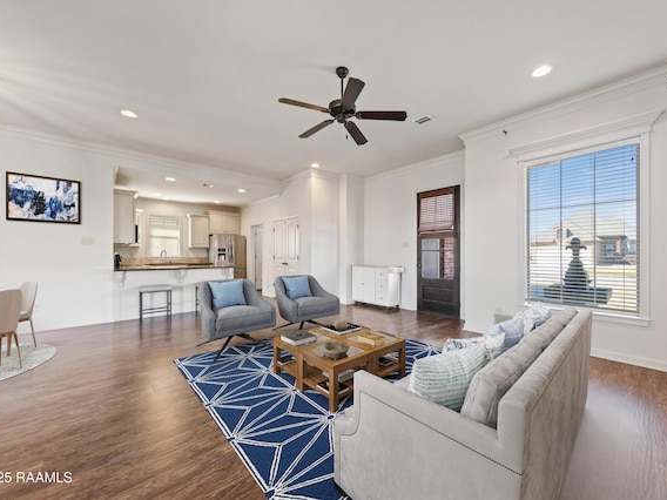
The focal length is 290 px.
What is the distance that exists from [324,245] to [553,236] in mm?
4332

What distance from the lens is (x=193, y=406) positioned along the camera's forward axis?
243 centimetres

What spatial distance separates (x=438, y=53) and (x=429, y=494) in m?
3.27

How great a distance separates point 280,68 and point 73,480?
11.5 ft

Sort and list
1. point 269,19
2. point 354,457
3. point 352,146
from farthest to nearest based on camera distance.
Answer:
point 352,146, point 269,19, point 354,457

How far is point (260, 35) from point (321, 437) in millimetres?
3244

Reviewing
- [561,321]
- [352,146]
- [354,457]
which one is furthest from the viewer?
[352,146]

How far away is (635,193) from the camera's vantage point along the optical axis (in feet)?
9.97

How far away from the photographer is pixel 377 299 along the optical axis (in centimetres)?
616

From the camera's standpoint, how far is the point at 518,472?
856mm

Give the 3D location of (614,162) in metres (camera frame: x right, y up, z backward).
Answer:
(3.26, 1.01, -3.19)

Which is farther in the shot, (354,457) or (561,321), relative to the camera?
(561,321)

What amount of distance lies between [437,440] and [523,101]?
4.04 metres

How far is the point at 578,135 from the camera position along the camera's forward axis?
3.37 metres

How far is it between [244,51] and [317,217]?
404cm

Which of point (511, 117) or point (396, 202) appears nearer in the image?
point (511, 117)

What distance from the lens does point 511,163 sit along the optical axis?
13.1 ft

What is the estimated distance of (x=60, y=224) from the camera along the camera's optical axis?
4821 millimetres

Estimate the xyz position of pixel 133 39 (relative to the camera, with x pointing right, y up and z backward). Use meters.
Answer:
(-1.74, 1.84, -2.59)

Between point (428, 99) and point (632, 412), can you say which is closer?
point (632, 412)

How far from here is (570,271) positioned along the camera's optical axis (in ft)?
11.5

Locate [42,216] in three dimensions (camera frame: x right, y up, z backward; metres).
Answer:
(-4.52, 0.52, -4.68)

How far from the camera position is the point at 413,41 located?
99.6 inches
